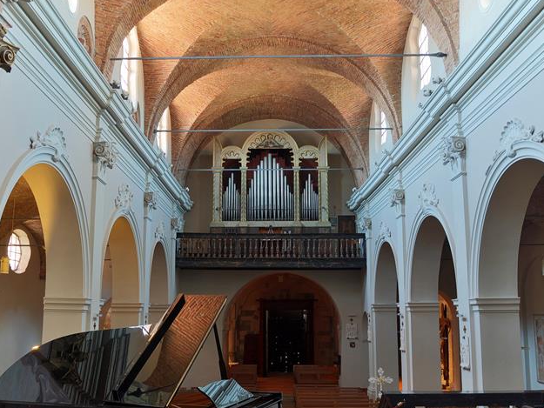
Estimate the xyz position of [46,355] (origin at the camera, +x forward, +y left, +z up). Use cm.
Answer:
(485, 168, -112)

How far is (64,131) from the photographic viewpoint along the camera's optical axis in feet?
29.8

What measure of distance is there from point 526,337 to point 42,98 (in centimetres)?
1332

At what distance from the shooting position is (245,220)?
72.5 feet

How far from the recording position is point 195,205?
2309 cm

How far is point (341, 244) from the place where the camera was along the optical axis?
20.1 metres

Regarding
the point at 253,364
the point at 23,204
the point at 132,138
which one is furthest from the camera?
the point at 253,364

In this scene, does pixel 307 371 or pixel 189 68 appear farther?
pixel 307 371

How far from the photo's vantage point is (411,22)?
13.4 m

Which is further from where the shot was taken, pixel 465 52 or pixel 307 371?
pixel 307 371

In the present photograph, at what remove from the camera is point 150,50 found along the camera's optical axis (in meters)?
14.4

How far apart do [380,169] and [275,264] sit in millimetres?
5301

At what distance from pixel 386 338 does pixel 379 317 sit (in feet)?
1.95

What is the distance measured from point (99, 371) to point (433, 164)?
27.4ft

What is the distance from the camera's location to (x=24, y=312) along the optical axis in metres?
16.7

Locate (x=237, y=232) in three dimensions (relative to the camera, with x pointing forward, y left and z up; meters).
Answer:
(22.05, 1.18, -0.97)

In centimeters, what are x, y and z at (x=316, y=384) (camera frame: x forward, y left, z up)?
(1954, -132, -540)

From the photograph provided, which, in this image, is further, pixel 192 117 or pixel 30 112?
pixel 192 117

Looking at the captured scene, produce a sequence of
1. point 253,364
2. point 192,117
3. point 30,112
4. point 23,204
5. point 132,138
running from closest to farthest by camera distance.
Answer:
point 30,112 → point 132,138 → point 23,204 → point 192,117 → point 253,364

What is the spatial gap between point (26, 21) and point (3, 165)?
5.84ft

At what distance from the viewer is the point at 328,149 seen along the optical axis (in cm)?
2289

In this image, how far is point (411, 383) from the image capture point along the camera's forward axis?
13.2 m

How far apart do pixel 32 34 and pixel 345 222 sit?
15.7 m
